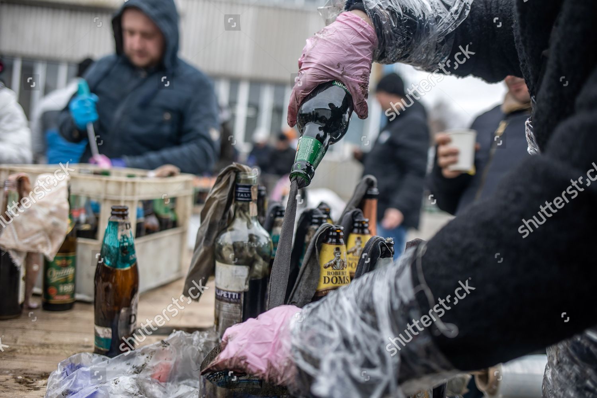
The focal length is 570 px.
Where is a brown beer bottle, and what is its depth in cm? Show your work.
Position in the image: (116, 285)
Edges: (112, 356), (121, 205)
Apparent size = sqrt((121 - 112)^2 + (356 - 205)^2) = 151 px
Real size ≈ 24.4 cm
Distance = focal length * real size / apparent size = 570 * 24.4 / 151 = 92.1 cm
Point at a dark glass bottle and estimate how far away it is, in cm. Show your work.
Position in the image: (242, 259)
Edges: (236, 322), (249, 172)
Apparent size = sqrt((249 - 236)^2 + (322 - 172)^2) = 151 px
Real size ≈ 23.5 cm
Distance = focal length * real size / apparent size = 570 * 23.5 / 151 = 88.7 cm
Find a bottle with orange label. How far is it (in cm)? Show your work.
Position in the image: (332, 263)
Edges: (326, 295), (338, 225)
Apparent size = sqrt((338 - 326)^2 + (295 - 225)^2) = 71 px
Real size ≈ 10.1 cm
Distance = focal length * real size / apparent size = 570 * 10.1 / 71 = 81.1 cm
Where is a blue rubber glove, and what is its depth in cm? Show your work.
Position in the image: (83, 110)
Edges: (79, 129), (86, 94)
Apparent size = sqrt((86 - 79)^2 + (129 - 94)^2) = 36 px
Real size ≈ 9.8 cm
Distance = focal length * real size / apparent size = 570 * 9.8 / 36 = 155.2 cm
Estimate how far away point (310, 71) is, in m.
0.768
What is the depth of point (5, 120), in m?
1.482
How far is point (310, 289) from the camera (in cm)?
81.1
